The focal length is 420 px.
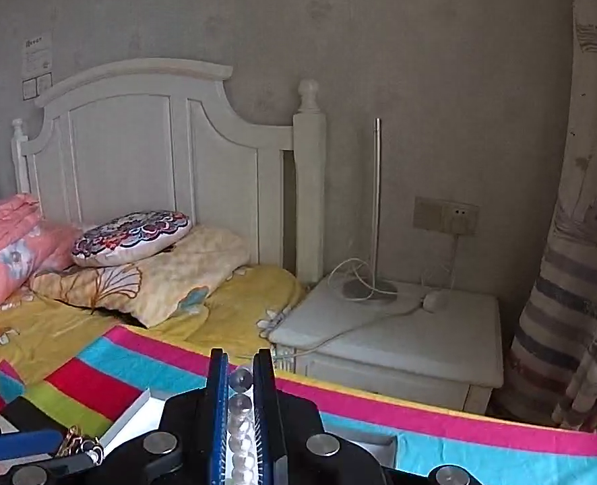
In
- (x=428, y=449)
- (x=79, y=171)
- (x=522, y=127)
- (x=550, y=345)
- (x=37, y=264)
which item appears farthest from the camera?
(x=79, y=171)

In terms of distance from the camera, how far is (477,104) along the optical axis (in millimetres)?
980

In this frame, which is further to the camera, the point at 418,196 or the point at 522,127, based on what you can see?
the point at 418,196

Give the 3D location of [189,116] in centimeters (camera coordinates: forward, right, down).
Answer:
(127.0, -34.5, -41.4)

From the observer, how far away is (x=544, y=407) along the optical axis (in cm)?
73.3

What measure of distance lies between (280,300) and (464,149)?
0.641 metres

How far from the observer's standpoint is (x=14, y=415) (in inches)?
15.87

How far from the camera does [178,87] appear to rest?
125.6 centimetres

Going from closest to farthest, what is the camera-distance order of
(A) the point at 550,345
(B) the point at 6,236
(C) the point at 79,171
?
1. (A) the point at 550,345
2. (B) the point at 6,236
3. (C) the point at 79,171

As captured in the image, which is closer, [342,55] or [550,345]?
[550,345]

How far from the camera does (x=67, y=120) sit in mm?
1492

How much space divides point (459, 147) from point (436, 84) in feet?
0.575

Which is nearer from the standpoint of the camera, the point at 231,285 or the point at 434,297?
the point at 434,297

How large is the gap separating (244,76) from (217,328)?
2.490 feet

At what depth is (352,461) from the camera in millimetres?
70

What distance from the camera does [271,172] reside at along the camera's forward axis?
1.224m

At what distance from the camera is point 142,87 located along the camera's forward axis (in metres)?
1.305

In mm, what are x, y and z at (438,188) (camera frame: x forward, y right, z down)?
(1088, 388, -149)

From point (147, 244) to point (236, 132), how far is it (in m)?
0.434

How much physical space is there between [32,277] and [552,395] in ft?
4.838

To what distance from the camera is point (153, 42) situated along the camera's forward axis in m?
1.287

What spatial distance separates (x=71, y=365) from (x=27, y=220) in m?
0.902

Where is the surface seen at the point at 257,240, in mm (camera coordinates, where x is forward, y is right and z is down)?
(1308, -128, -5)
